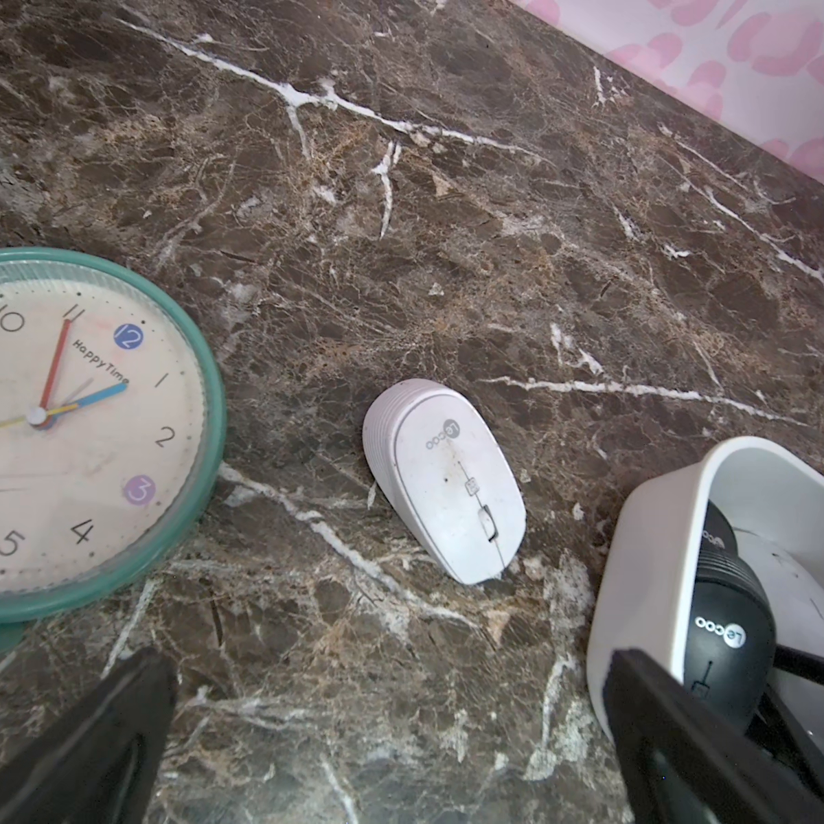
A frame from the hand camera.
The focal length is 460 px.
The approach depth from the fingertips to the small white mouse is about 11 centimeters.
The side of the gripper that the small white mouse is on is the right.
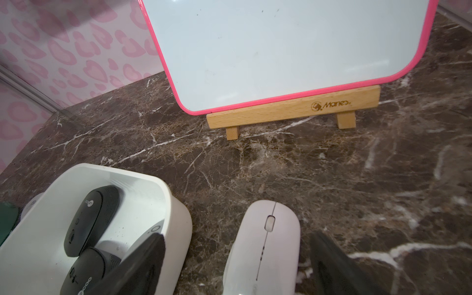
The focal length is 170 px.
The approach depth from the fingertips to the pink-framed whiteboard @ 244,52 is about 16 centimeters.
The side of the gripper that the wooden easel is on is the right.
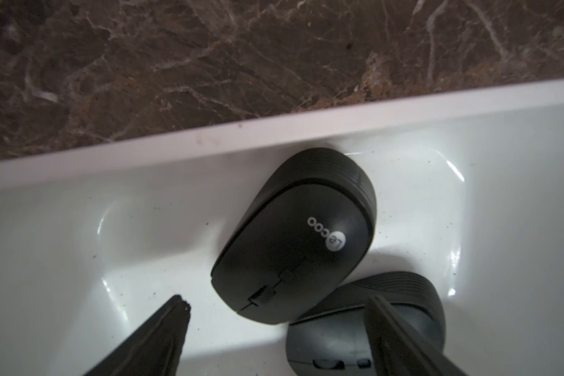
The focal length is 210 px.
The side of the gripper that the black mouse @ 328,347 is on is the right.
